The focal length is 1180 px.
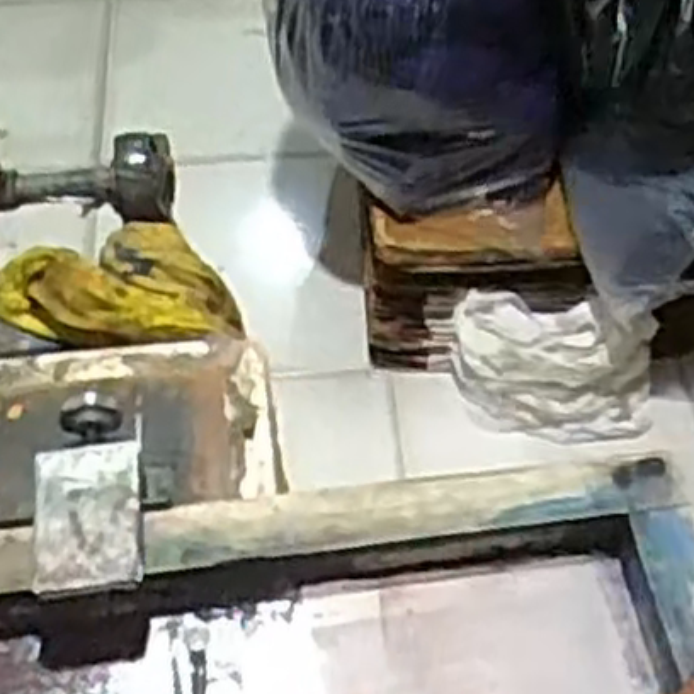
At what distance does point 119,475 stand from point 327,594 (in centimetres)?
12.4

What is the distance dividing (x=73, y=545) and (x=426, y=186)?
0.94m

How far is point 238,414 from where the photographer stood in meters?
0.71

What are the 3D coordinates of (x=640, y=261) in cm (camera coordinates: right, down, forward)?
(34.8, -10.1, 138.7)

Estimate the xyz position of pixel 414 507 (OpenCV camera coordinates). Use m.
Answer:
(0.036, 0.083, 0.634)

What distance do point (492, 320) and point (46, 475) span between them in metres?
0.95

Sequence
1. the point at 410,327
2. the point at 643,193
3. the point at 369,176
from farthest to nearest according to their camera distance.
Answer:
the point at 410,327 > the point at 369,176 > the point at 643,193

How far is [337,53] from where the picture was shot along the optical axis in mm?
1317

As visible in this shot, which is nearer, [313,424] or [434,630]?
[434,630]

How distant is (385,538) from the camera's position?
623 millimetres

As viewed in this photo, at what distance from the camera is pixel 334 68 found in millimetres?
1331

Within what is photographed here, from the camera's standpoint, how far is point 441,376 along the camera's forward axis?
62.71 inches

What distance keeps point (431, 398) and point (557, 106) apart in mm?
452

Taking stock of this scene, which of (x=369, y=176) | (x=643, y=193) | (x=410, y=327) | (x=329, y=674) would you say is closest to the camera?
(x=329, y=674)

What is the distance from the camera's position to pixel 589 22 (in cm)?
128.2

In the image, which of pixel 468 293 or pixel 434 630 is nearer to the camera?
pixel 434 630

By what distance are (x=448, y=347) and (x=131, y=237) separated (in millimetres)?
849

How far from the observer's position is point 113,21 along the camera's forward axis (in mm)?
1946

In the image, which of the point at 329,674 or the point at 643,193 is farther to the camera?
the point at 643,193

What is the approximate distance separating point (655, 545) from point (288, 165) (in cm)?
129.2

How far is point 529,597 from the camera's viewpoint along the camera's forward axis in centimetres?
64.2

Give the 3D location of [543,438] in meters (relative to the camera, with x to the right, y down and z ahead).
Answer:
(0.258, 0.117, 1.568)

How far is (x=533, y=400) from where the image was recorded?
1.54 m
